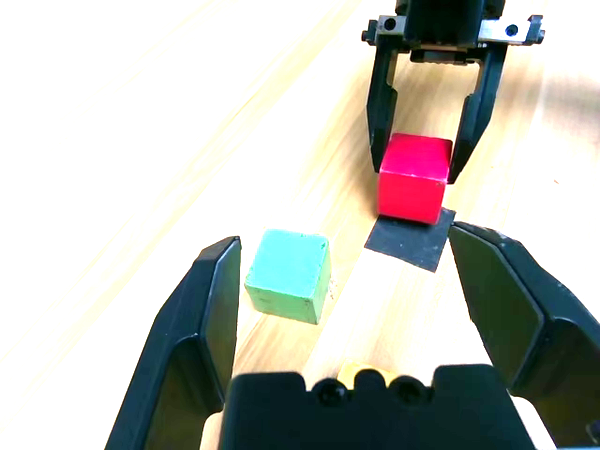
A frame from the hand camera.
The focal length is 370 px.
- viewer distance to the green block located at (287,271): 8.1 inches
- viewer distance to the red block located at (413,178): 8.9 inches
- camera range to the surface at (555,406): 3.0 inches
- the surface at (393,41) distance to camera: 8.7 inches
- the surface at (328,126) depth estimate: 13.0 inches
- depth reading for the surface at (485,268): 3.9 inches
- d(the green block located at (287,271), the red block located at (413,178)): 3.8 inches
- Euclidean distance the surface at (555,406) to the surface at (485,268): 1.4 inches
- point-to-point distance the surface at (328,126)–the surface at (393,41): 4.6 inches
